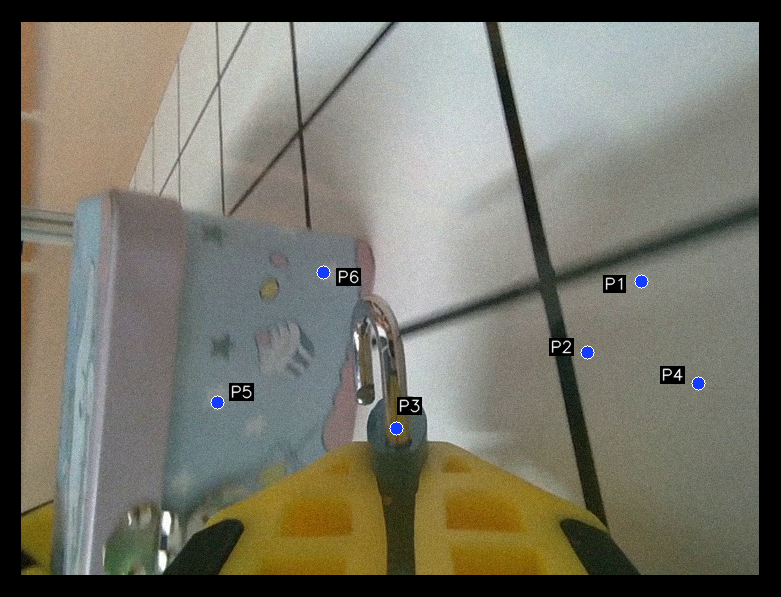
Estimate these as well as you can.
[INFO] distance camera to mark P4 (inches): 3.0
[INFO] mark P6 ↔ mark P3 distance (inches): 2.7
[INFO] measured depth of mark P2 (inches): 3.6
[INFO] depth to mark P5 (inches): 4.7
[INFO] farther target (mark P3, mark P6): mark P6
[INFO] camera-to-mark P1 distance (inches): 3.3
